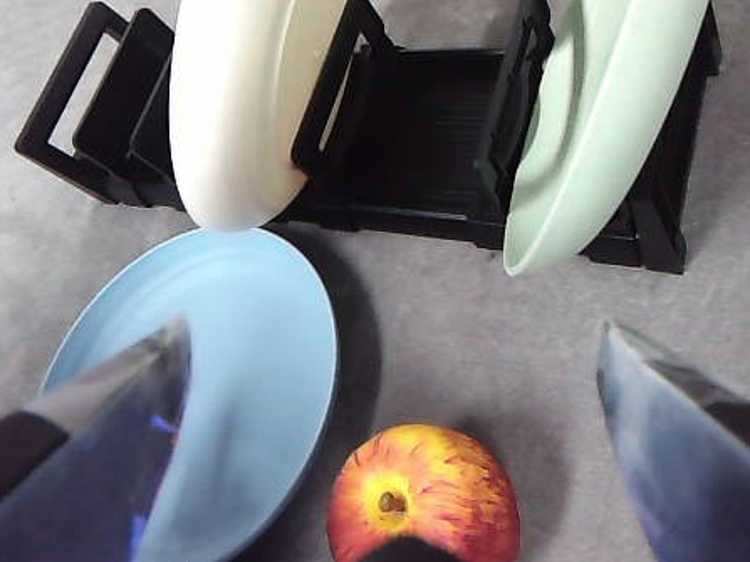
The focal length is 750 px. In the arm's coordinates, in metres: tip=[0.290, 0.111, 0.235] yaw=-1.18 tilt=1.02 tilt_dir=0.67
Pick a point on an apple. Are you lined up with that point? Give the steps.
Apple: pixel (425, 500)
Where the gripper would land if lowered vertically: (618, 547)
Error right in the image: about -0.058 m
Error up in the image: about 0.010 m
Image right, in the arm's axes = (cos(yaw), sin(yaw)) = (cos(-1.18), sin(-1.18)) = (0.381, -0.925)
Image up, in the arm's axes = (-sin(yaw), cos(yaw)) = (0.925, 0.381)
Move = error right * image right + error up * image up = -0.058 * (0.381, -0.925) + 0.010 * (0.925, 0.381) = (-0.013, 0.057) m
New position = tip + move = (0.290, 0.111) + (-0.013, 0.057) = (0.277, 0.168) m
Distance to move = sqrt((-0.013)^2 + 0.057^2) = 0.058 m
Lined up (within 0.02 m)? 0.058 >= 0.02, so no
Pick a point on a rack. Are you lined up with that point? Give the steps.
Rack: pixel (425, 138)
Where the gripper would land if lowered vertically: (618, 547)
Error right in the image: about -0.072 m
Error up in the image: about 0.217 m
Image right, in the arm's axes = (cos(yaw), sin(yaw)) = (cos(-1.18), sin(-1.18)) = (0.381, -0.925)
Image up, in the arm's axes = (-sin(yaw), cos(yaw)) = (0.925, 0.381)
Move = error right * image right + error up * image up = -0.072 * (0.381, -0.925) + 0.217 * (0.925, 0.381) = (0.173, 0.149) m
New position = tip + move = (0.290, 0.111) + (0.173, 0.149) = (0.463, 0.260) m
Distance to move = sqrt(0.173^2 + 0.149^2) = 0.228 m
Lined up (within 0.02 m)? 0.228 >= 0.02, so no
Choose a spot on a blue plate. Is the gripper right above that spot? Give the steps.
Blue plate: pixel (223, 364)
Where the gripper would land if lowered vertically: (618, 547)
Error right in the image: about -0.202 m
Error up in the image: about 0.106 m
Image right, in the arm's axes = (cos(yaw), sin(yaw)) = (cos(-1.18), sin(-1.18)) = (0.381, -0.925)
Image up, in the arm's axes = (-sin(yaw), cos(yaw)) = (0.925, 0.381)
Move = error right * image right + error up * image up = -0.202 * (0.381, -0.925) + 0.106 * (0.925, 0.381) = (0.021, 0.227) m
New position = tip + move = (0.290, 0.111) + (0.021, 0.227) = (0.311, 0.338) m
Distance to move = sqrt(0.021^2 + 0.227^2) = 0.228 m
Lined up (within 0.02 m)? 0.228 >= 0.02, so no
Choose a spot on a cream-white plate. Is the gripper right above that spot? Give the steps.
Cream-white plate: pixel (265, 24)
Where the gripper would land if lowered vertically: (618, 547)
Error right in the image: about -0.084 m
Error up in the image: about 0.174 m
Image right, in the arm's axes = (cos(yaw), sin(yaw)) = (cos(-1.18), sin(-1.18)) = (0.381, -0.925)
Image up, in the arm's axes = (-sin(yaw), cos(yaw)) = (0.925, 0.381)
Move = error right * image right + error up * image up = -0.084 * (0.381, -0.925) + 0.174 * (0.925, 0.381) = (0.129, 0.144) m
New position = tip + move = (0.290, 0.111) + (0.129, 0.144) = (0.419, 0.255) m
Distance to move = sqrt(0.129^2 + 0.144^2) = 0.193 m
Lined up (within 0.02 m)? 0.193 >= 0.02, so no
